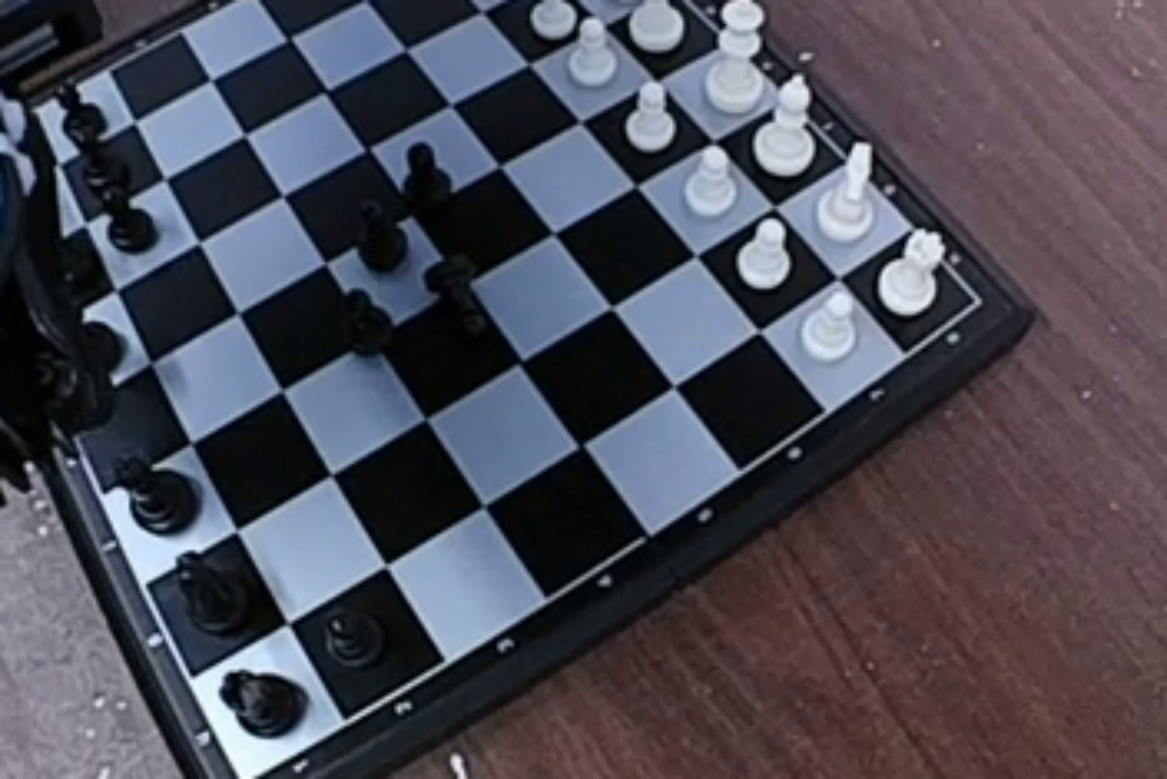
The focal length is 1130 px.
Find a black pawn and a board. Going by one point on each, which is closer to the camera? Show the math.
Black pawn: at (270, 704), depth ~ 27.2 cm
Board: at (505, 492), depth ~ 30.8 cm
Depths: 27.2 < 30.8
Closer: black pawn
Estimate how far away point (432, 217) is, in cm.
35.6
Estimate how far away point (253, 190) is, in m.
0.37
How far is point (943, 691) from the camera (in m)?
0.28
